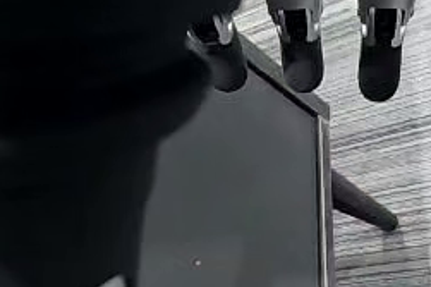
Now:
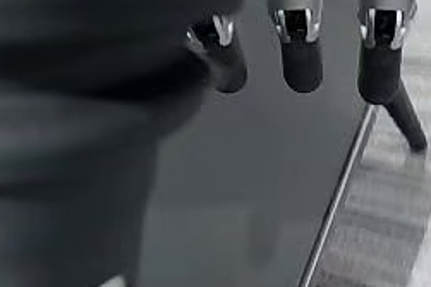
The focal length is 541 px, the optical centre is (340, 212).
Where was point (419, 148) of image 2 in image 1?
[392, 227]
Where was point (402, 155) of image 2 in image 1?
[377, 240]
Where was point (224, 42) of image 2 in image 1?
on the gripper
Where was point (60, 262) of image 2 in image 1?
on the gripper
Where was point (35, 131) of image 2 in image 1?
on the gripper
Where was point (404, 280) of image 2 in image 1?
out of view
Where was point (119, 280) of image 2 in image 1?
on the gripper
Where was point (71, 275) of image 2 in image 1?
on the gripper
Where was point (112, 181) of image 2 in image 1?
on the gripper
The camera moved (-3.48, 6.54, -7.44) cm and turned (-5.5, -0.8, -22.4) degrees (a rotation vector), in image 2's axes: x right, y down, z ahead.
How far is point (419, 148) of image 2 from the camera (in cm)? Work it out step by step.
In image 1: (392, 227)
Lens distortion: small
With the camera's turn undone = (392, 227) rotated by (5.5, 0.8, 22.4) degrees = (400, 197)
Shift in y = 197 - 148 = 49 px
Pixels from centre = 197 - 212 = -15 px
Depth = (focal length * move down - pixels from centre * move ahead) / shift = (541 * 6.54 - (-15) * (-7.44)) / 49 = (3538.14 - 111.6) / 49 = 3426.54 / 49 = 69.9 cm
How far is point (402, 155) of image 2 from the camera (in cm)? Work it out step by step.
In image 1: (377, 240)
Lens distortion: small
With the camera's turn undone = (377, 240) rotated by (5.5, 0.8, 22.4) degrees = (381, 203)
Shift in y = 203 - 155 = 48 px
Pixels from centre = 203 - 212 = -9 px
Depth = (focal length * move down - pixels from centre * move ahead) / shift = (541 * 6.54 - (-9) * (-7.44)) / 48 = (3538.14 - 66.96) / 48 = 3471.18 / 48 = 72.3 cm
